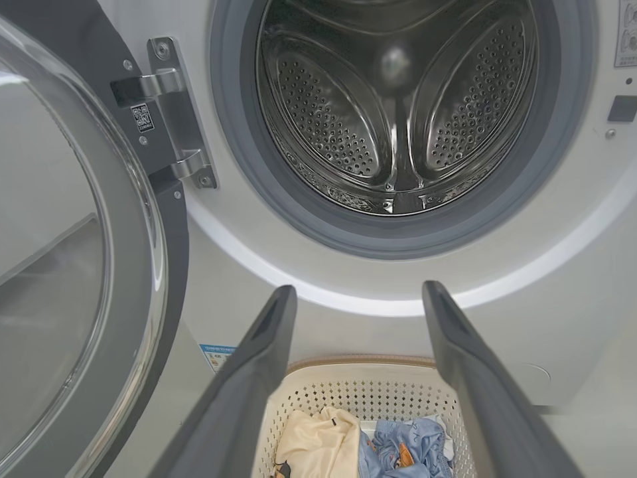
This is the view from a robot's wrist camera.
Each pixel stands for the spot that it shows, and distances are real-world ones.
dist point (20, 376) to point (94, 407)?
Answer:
About 4.9 cm
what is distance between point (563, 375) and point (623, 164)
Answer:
About 30.5 cm
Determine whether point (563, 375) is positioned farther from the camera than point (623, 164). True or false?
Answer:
True
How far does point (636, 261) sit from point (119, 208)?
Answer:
About 46.7 cm
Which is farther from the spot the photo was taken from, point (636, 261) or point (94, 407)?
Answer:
Point (636, 261)
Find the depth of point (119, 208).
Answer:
About 20.8 cm
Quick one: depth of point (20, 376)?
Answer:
About 18.8 cm
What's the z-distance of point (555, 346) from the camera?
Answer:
About 38.8 cm
